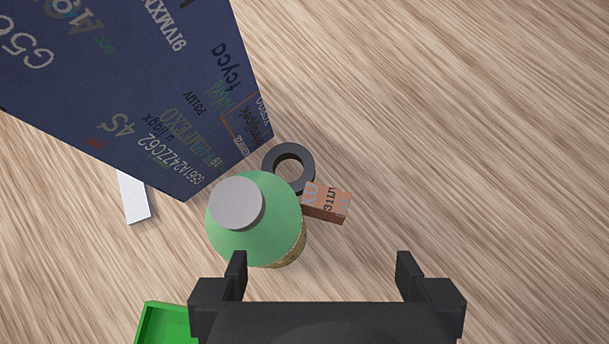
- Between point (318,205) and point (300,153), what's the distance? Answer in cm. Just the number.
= 7.7
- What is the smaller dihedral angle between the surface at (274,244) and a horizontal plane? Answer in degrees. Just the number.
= 57
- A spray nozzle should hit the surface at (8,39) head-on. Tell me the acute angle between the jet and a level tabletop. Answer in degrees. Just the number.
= 0
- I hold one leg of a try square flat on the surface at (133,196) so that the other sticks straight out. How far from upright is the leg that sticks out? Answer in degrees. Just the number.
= 0
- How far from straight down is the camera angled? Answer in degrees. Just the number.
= 17
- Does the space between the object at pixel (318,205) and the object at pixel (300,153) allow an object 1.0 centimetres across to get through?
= No
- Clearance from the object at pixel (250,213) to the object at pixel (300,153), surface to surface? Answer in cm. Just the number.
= 0.6
